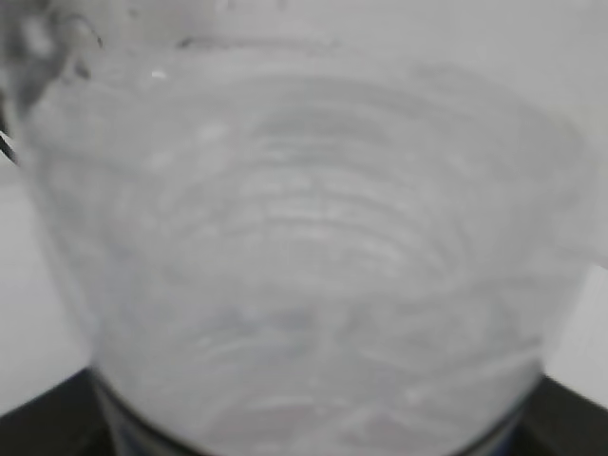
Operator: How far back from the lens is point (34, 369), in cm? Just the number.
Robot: 29.3
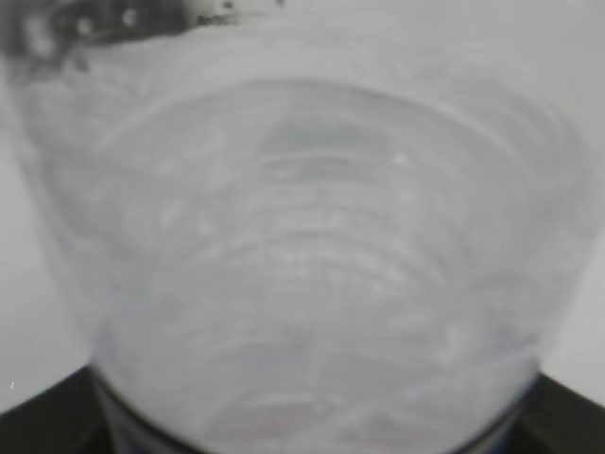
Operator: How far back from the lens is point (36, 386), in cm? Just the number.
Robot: 25.4
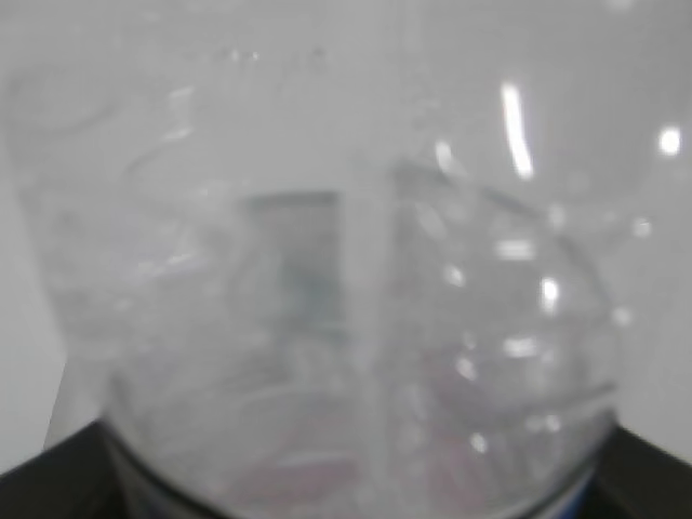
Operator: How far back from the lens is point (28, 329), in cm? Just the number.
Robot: 38.7
